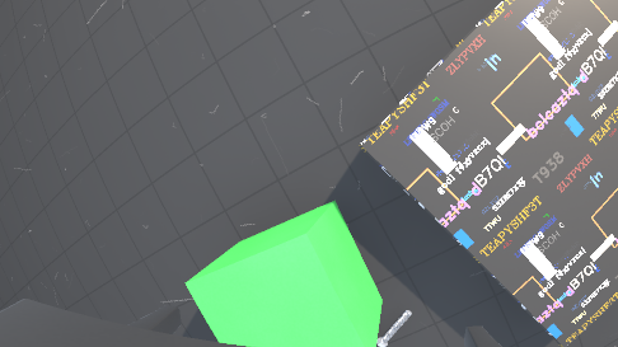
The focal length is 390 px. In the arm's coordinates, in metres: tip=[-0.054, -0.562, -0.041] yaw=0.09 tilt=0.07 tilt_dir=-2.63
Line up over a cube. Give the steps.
Cube: pixel (293, 289)
Where the gripper would land: (321, 317)
Offset right in the image ≈ -0.008 m
Offset up in the image ≈ 0.009 m
Image right, in the arm's axes = (cos(yaw), sin(yaw)) = (cos(0.09), sin(0.09)) = (0.996, 0.090)
Image up, in the arm's axes = (-sin(yaw), cos(yaw)) = (-0.090, 0.996)
Move = offset right * image right + offset up * image up = -0.008 * (0.996, 0.090) + 0.009 * (-0.090, 0.996) = (-0.009, 0.008) m
Goal = tip + move = (-0.054, -0.562) + (-0.009, 0.008) = (-0.063, -0.554) m
Distance to move = sqrt((-0.009)^2 + 0.008^2) = 0.012 m
Already lined up (within 0.02 m)? 0.012 < 0.02, so yes
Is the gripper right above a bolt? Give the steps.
Bolt: pixel (393, 329)
Where the gripper would land: (321, 317)
Offset right in the image ≈ 0.023 m
Offset up in the image ≈ -0.028 m
Image right, in the arm's axes = (cos(yaw), sin(yaw)) = (cos(0.09), sin(0.09)) = (0.996, 0.090)
Image up, in the arm's axes = (-sin(yaw), cos(yaw)) = (-0.090, 0.996)
Move = offset right * image right + offset up * image up = 0.023 * (0.996, 0.090) + (-0.028) * (-0.090, 0.996) = (0.025, -0.026) m
Goal = tip + move = (-0.054, -0.562) + (0.025, -0.026) = (-0.029, -0.588) m
Distance to move = sqrt(0.025^2 + (-0.026)^2) = 0.036 m
Lined up (within 0.02 m)? 0.036 >= 0.02, so no
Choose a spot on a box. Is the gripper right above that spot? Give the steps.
Box: pixel (585, 122)
Where the gripper would land: (321, 317)
Offset right in the image ≈ 0.084 m
Offset up in the image ≈ 0.063 m
Image right, in the arm's axes = (cos(yaw), sin(yaw)) = (cos(0.09), sin(0.09)) = (0.996, 0.090)
Image up, in the arm's axes = (-sin(yaw), cos(yaw)) = (-0.090, 0.996)
Move = offset right * image right + offset up * image up = 0.084 * (0.996, 0.090) + 0.063 * (-0.090, 0.996) = (0.078, 0.070) m
Goal = tip + move = (-0.054, -0.562) + (0.078, 0.070) = (0.024, -0.492) m
Distance to move = sqrt(0.078^2 + 0.070^2) = 0.105 m
Lined up (within 0.02 m)? 0.105 >= 0.02, so no
